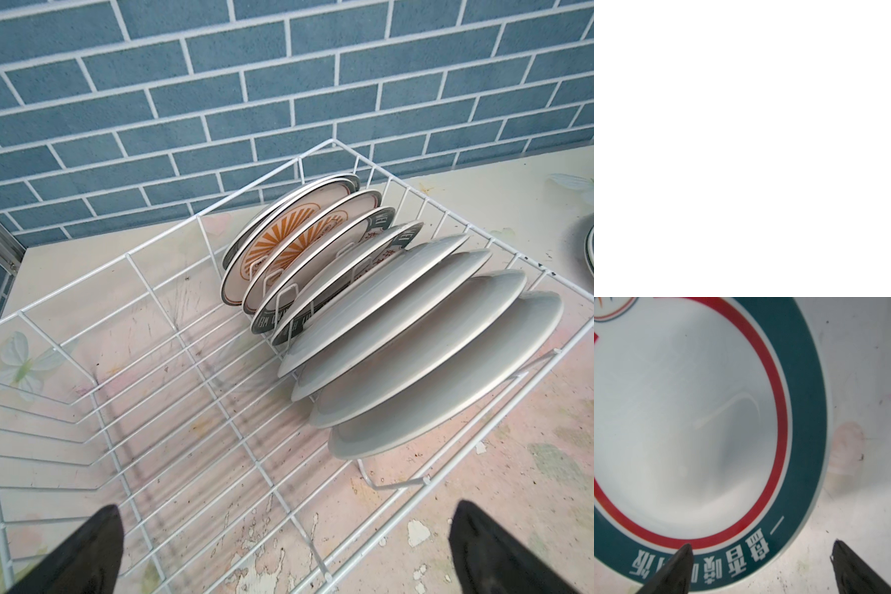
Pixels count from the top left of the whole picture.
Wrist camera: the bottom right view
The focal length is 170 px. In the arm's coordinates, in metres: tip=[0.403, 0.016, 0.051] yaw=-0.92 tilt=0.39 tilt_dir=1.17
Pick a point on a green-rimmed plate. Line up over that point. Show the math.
Green-rimmed plate: pixel (672, 422)
Where the gripper would land: (761, 542)
Gap right in the picture: about -0.070 m
Gap up in the picture: about 0.068 m
Picture right, in the arm's axes = (cos(yaw), sin(yaw)) = (cos(-0.92), sin(-0.92)) = (0.606, -0.796)
Picture up, in the arm's axes = (-sin(yaw), cos(yaw)) = (0.796, 0.606)
Move = gap right * picture right + gap up * picture up = -0.070 * (0.606, -0.796) + 0.068 * (0.796, 0.606) = (0.012, 0.097) m
Target = tip + move = (0.403, 0.016) + (0.012, 0.097) = (0.415, 0.113) m
Length of the move = sqrt(0.012^2 + 0.097^2) = 0.098 m
Lined up already (within 0.02 m)? 0.098 >= 0.02, so no
